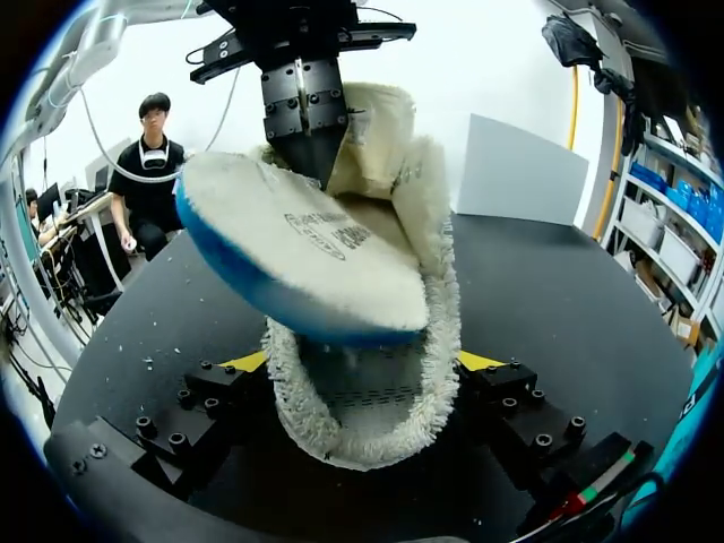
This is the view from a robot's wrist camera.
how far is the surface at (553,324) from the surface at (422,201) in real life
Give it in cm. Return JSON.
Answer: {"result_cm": 14.8}
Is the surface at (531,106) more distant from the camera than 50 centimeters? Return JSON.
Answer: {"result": true}
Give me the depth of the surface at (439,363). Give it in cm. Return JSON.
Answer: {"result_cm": 7.7}
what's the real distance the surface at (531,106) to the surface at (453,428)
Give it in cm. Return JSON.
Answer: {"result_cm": 185.8}
